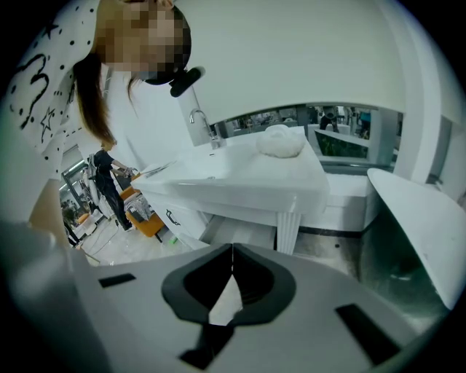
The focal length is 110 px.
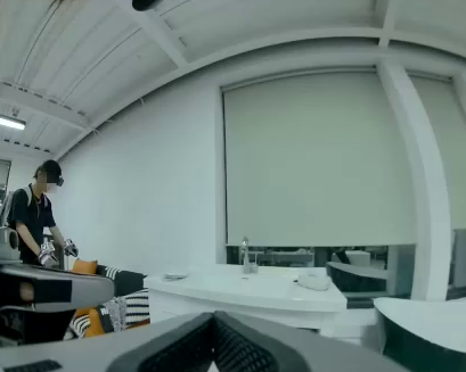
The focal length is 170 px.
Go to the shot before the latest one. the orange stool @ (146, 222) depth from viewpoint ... 92.5 cm
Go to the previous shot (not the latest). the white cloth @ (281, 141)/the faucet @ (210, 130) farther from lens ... The faucet
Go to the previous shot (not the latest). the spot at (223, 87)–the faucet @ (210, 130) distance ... 36.1 cm
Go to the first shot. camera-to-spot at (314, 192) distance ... 12.3 cm
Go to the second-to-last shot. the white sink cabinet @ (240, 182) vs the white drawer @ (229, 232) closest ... The white sink cabinet
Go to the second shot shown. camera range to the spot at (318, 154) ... 130.8 cm
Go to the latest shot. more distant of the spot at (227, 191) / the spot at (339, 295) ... The spot at (227, 191)
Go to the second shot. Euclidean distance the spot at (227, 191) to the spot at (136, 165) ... 104.3 cm
